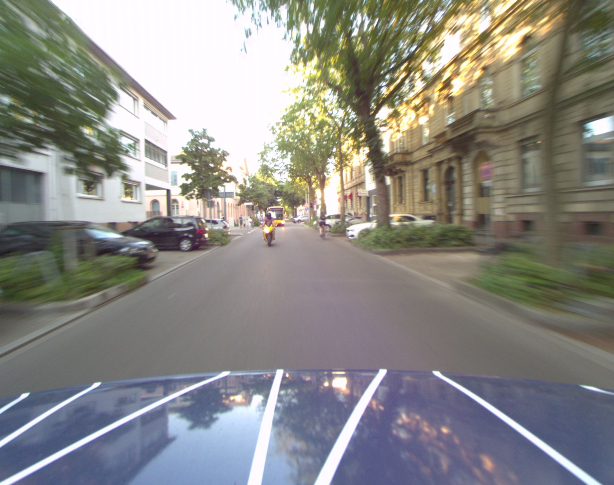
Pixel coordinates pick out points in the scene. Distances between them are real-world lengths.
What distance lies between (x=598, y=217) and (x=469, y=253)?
366 centimetres

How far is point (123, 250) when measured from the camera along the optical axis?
26.4ft

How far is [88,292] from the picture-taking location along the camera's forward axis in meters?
5.46

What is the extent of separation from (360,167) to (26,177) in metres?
32.1

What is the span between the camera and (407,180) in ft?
77.6

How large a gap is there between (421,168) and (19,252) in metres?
21.8

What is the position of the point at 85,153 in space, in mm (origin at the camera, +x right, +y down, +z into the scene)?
(-4820, -1919, 6049)

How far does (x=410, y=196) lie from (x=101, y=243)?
20.8 metres

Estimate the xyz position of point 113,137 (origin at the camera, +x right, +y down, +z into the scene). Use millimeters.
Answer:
(-4203, -2258, 6079)

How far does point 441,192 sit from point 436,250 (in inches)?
356

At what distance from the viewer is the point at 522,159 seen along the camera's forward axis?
13130 millimetres

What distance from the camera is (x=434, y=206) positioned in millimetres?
20449

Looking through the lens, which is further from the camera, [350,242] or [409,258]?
[350,242]

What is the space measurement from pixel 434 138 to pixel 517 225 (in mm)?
7810

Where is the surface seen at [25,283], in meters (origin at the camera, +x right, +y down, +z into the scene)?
(-5.21, 0.75, 5.24)

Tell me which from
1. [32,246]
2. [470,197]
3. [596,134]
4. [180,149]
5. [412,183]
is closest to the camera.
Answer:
[32,246]

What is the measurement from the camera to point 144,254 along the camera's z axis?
852 cm

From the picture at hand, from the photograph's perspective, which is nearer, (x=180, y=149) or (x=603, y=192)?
(x=603, y=192)

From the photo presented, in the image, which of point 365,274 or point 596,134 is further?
point 596,134

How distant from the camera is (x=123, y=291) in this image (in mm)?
6209

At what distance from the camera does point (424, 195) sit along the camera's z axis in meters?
22.0

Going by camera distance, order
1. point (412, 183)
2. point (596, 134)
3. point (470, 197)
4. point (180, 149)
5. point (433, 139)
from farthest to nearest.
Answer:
1. point (412, 183)
2. point (433, 139)
3. point (180, 149)
4. point (470, 197)
5. point (596, 134)

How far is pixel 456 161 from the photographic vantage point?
16.8 m
